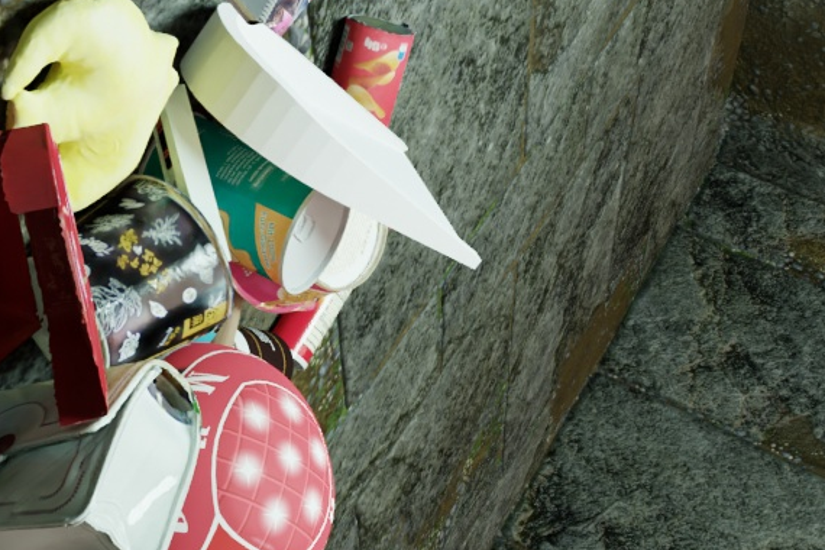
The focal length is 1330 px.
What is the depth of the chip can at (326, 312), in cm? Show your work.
Opposite edges: (384, 226), (292, 359)
True size across the view ~ 17.4 cm
Size in pixels = sqrt((384 - 292)**2 + (359 - 226)**2) = 162 px
Distance from the camera = focal length * true size / size in pixels = 1330 * 17.4 / 162 = 142.9 cm
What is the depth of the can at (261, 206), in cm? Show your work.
Opposite edges: (194, 116), (347, 218)
True size across the view ~ 14.8 cm
Size in pixels = sqrt((347 - 194)**2 + (218 - 116)**2) = 184 px
Distance from the camera = focal length * true size / size in pixels = 1330 * 14.8 / 184 = 107.0 cm
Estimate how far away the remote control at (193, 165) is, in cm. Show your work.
Opposite edges: (178, 84), (229, 261)
True size across the view ~ 13.9 cm
Size in pixels = sqrt((229 - 178)**2 + (261 - 84)**2) = 184 px
Distance from the camera = focal length * true size / size in pixels = 1330 * 13.9 / 184 = 100.5 cm
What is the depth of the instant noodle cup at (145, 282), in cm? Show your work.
Opposite edges: (133, 176), (174, 348)
True size across the view ~ 13.0 cm
Size in pixels = sqrt((174 - 133)**2 + (348 - 176)**2) = 177 px
Distance from the camera = focal length * true size / size in pixels = 1330 * 13.0 / 177 = 97.7 cm
